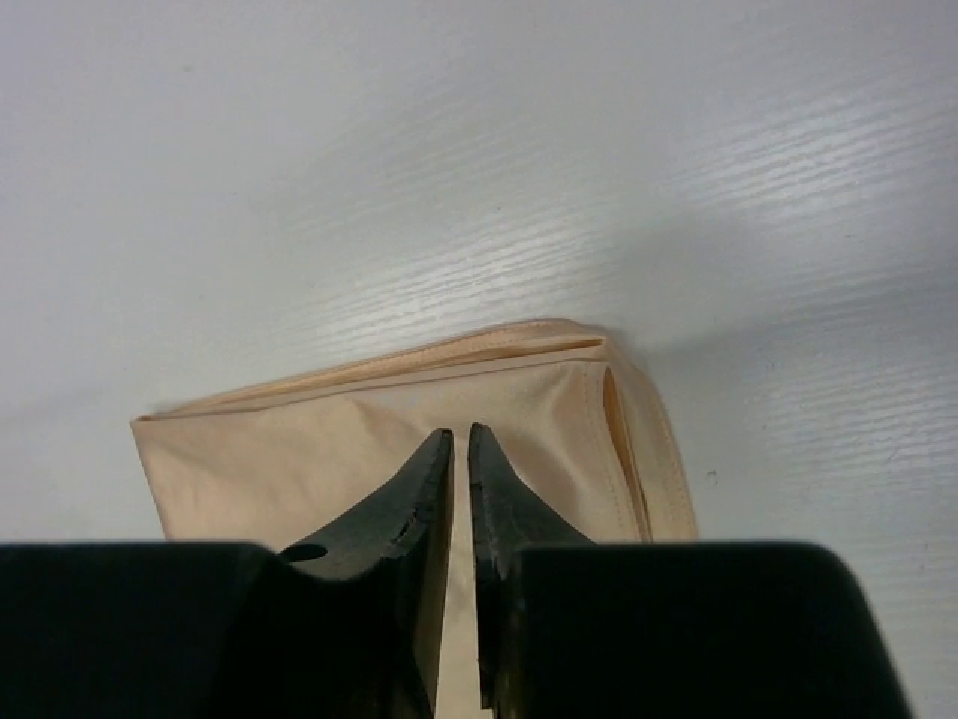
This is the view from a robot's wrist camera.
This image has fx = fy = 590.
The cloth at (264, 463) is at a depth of 0.277 meters.
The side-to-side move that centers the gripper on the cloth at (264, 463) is 0.097 meters to the left.
